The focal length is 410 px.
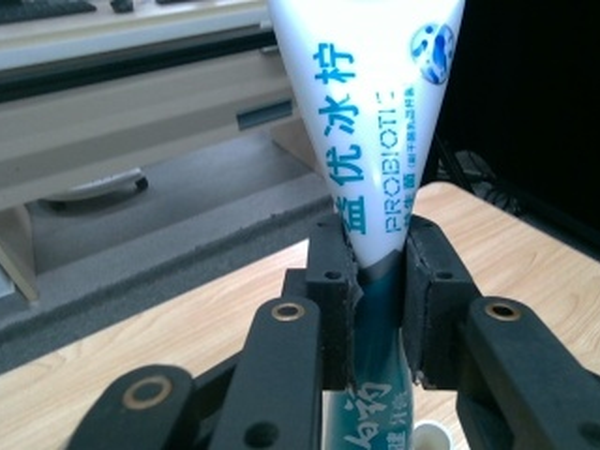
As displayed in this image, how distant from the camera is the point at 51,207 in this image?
178.8 cm

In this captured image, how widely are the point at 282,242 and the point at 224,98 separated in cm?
52.2

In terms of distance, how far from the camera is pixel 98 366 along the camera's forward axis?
0.38 meters

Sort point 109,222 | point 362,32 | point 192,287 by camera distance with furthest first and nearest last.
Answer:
point 109,222
point 192,287
point 362,32

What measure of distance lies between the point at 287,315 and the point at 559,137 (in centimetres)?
142.1

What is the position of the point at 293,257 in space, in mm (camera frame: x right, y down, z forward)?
(-6, 38, 470)

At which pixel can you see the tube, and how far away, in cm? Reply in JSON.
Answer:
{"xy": [370, 120], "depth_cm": 7.9}

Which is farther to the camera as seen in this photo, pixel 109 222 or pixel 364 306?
pixel 109 222

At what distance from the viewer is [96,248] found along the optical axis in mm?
1521

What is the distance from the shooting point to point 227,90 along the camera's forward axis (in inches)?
52.80

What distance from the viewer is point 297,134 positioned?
6.072ft

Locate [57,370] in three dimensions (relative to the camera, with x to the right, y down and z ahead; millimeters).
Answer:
(-218, 131, 381)

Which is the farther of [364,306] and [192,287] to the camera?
[192,287]

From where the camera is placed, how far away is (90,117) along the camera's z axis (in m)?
1.18

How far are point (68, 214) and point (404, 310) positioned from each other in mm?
1900

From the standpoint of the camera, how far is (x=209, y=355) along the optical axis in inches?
14.76

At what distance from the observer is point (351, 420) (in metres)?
0.10
